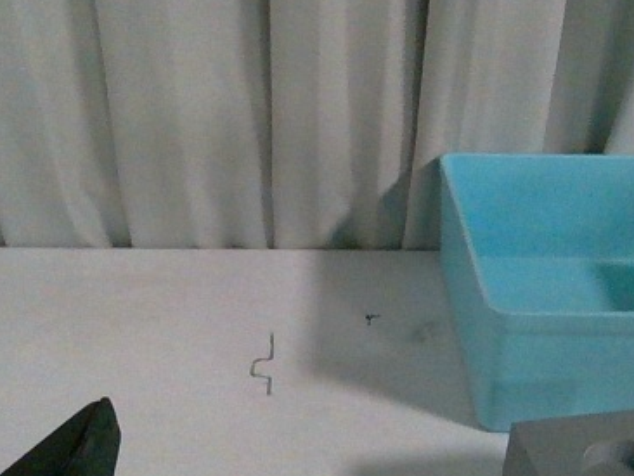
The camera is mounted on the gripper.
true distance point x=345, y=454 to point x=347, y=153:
26 cm
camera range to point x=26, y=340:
54 cm
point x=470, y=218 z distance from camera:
62 cm
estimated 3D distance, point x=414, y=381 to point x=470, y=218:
19 cm
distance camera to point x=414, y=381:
50 cm
